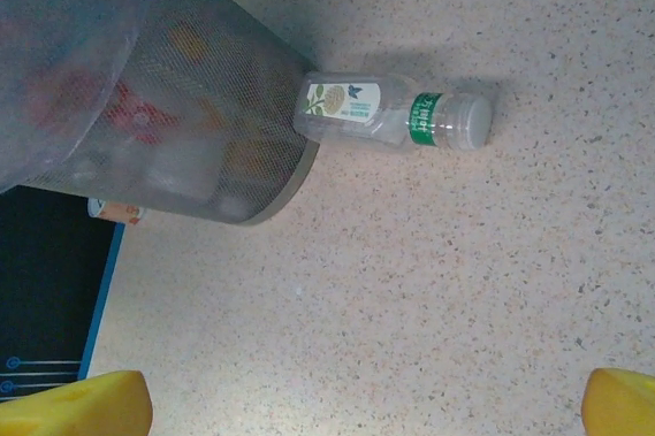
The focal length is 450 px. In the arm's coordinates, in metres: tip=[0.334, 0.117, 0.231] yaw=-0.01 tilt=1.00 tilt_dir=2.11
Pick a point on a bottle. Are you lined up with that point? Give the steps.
Bottle: at (381, 113)
Where the gripper would land if lowered vertically: (608, 385)
Gap right in the picture ≈ -0.111 m
Gap up in the picture ≈ 0.195 m
Picture right, in the arm's axes = (cos(yaw), sin(yaw)) = (cos(-0.01), sin(-0.01)) = (1.000, -0.010)
Picture up, in the arm's axes = (-sin(yaw), cos(yaw)) = (0.010, 1.000)
Move = gap right × picture right + gap up × picture up = -0.111 × (1.000, -0.010) + 0.195 × (0.010, 1.000) = (-0.109, 0.196) m
Goal = tip + move = (0.334, 0.117) + (-0.109, 0.196) = (0.225, 0.313) m
Length of the move = √((-0.109)² + 0.196²) = 0.224 m
Lined up (within 0.02 m)? 0.224 ≥ 0.02, so no
